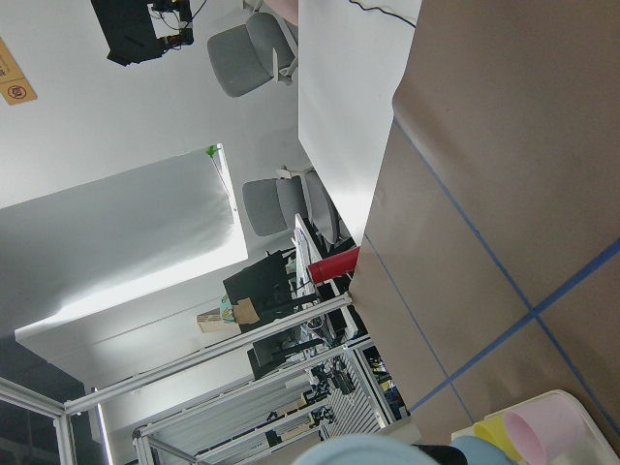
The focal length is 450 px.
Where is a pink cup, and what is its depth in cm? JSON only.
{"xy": [545, 426], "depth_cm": 56.0}
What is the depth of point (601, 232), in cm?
46.8
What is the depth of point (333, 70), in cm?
124.5
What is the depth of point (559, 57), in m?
0.444
